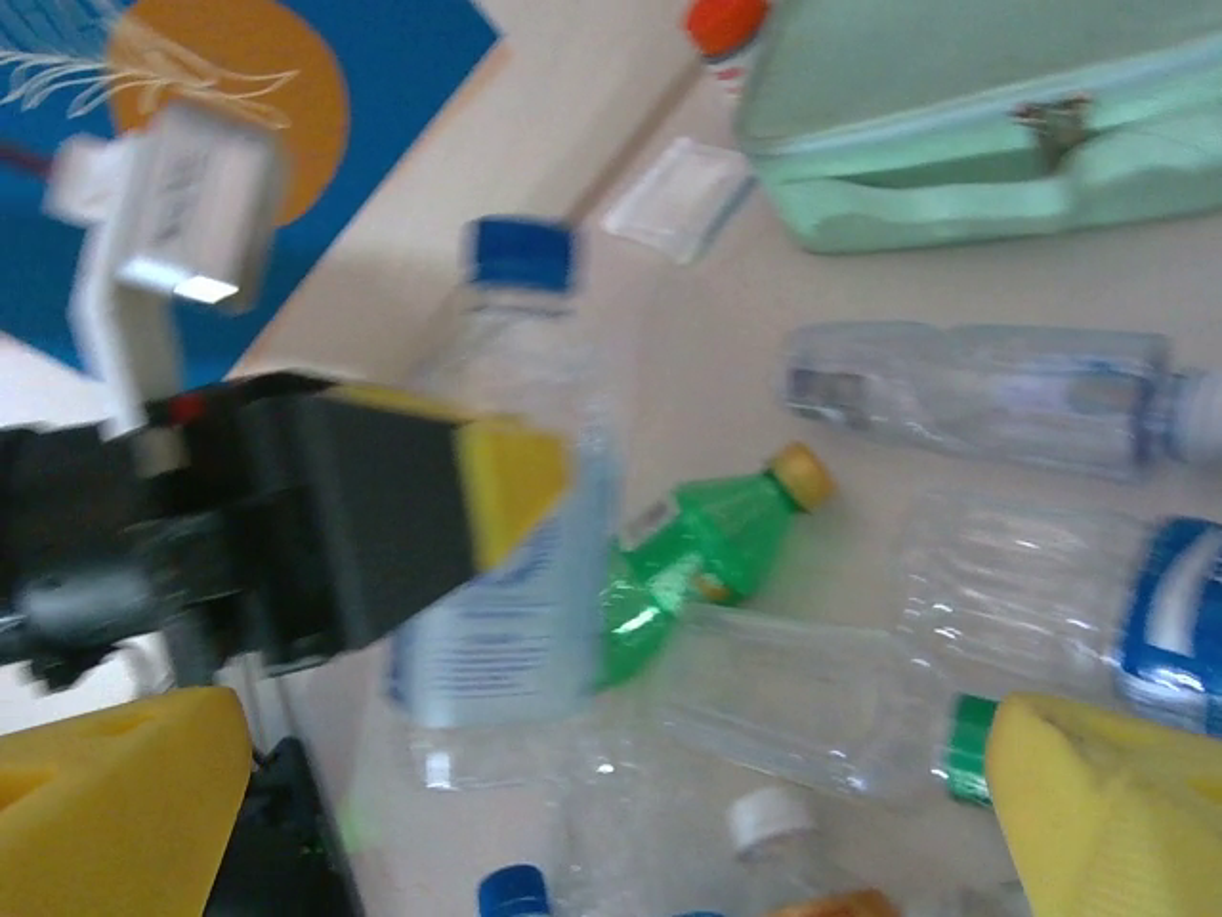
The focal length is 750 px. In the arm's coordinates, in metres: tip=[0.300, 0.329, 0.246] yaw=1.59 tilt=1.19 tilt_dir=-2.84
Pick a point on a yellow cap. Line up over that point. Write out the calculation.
Yellow cap: pixel (808, 482)
Going straight down, the gripper lands at: (1014, 905)
Gap right in the image: about -0.031 m
Gap up in the image: about 0.159 m
Image right, in the arm's axes = (cos(yaw), sin(yaw)) = (cos(1.59), sin(1.59)) = (-0.019, 1.000)
Image up, in the arm's axes = (-sin(yaw), cos(yaw)) = (-1.000, -0.019)
Move = gap right * image right + gap up * image up = -0.031 * (-0.019, 1.000) + 0.159 * (-1.000, -0.019) = (-0.158, -0.034) m
Target = tip + move = (0.300, 0.329) + (-0.158, -0.034) = (0.142, 0.295) m
Length of the move = sqrt((-0.158)^2 + (-0.034)^2) = 0.162 m
Lined up before moving (within 0.02 m)? 0.162 >= 0.02, so no
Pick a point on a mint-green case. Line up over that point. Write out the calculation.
Mint-green case: pixel (905, 123)
Going straight down, the gripper lands at: (1014, 905)
Gap right in the image: about 0.058 m (measured parallel to the ground, though from here the point appears left of the landing spot)
Gap up in the image: about 0.290 m
Image right, in the arm's axes = (cos(yaw), sin(yaw)) = (cos(1.59), sin(1.59)) = (-0.019, 1.000)
Image up, in the arm's axes = (-sin(yaw), cos(yaw)) = (-1.000, -0.019)
Move = gap right * image right + gap up * image up = 0.058 * (-0.019, 1.000) + 0.290 * (-1.000, -0.019) = (-0.291, 0.052) m
Target = tip + move = (0.300, 0.329) + (-0.291, 0.052) = (0.009, 0.381) m
Length of the move = sqrt((-0.291)^2 + 0.052^2) = 0.296 m
Lined up before moving (within 0.02 m)? 0.296 >= 0.02, so no
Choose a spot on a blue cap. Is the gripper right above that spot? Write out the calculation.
Blue cap: pixel (516, 249)
Going straight down, the gripper lands at: (1014, 905)
Gap right in the image: about -0.042 m
Gap up in the image: about 0.138 m
Image right, in the arm's axes = (cos(yaw), sin(yaw)) = (cos(1.59), sin(1.59)) = (-0.019, 1.000)
Image up, in the arm's axes = (-sin(yaw), cos(yaw)) = (-1.000, -0.019)
Move = gap right * image right + gap up * image up = -0.042 * (-0.019, 1.000) + 0.138 * (-1.000, -0.019) = (-0.137, -0.045) m
Target = tip + move = (0.300, 0.329) + (-0.137, -0.045) = (0.163, 0.284) m
Length of the move = sqrt((-0.137)^2 + (-0.045)^2) = 0.144 m
Lined up (within 0.02 m)? 0.144 >= 0.02, so no
